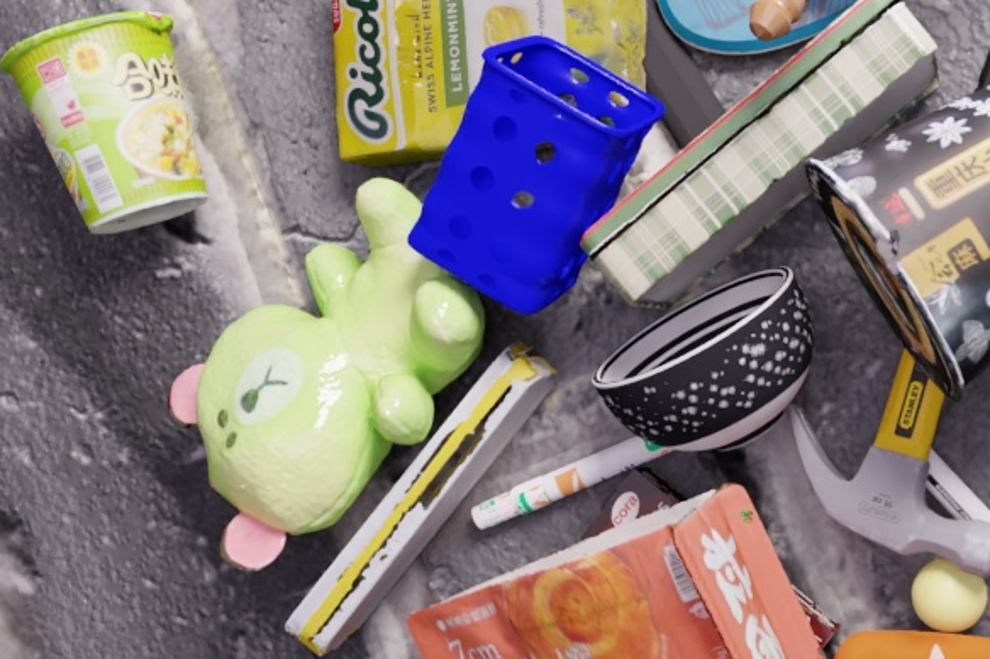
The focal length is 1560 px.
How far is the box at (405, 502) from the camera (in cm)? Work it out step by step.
Edge pixels: (538, 356), (306, 649)
True size ≈ 21.1 cm
Apparent size = √((538 − 306)² + (649 − 356)²) = 374 px
Distance = focal length × true size ÷ apparent size = 1560 × 21.1 ÷ 374 = 88.0 cm
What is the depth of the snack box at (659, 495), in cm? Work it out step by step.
Edge pixels: (597, 513), (838, 625)
True size ≈ 14.7 cm
Apparent size = √((838 − 597)² + (625 − 513)²) = 266 px
Distance = focal length × true size ÷ apparent size = 1560 × 14.7 ÷ 266 = 86.2 cm
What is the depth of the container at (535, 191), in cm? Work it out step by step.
Edge pixels: (586, 56), (466, 284)
True size ≈ 13.5 cm
Apparent size = √((586 − 466)² + (284 − 56)²) = 258 px
Distance = focal length × true size ÷ apparent size = 1560 × 13.5 ÷ 258 = 81.6 cm
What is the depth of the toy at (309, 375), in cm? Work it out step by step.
Edge pixels: (474, 290), (224, 555)
True size ≈ 20.4 cm
Apparent size = √((474 − 224)² + (555 − 290)²) = 364 px
Distance = focal length × true size ÷ apparent size = 1560 × 20.4 ÷ 364 = 87.4 cm
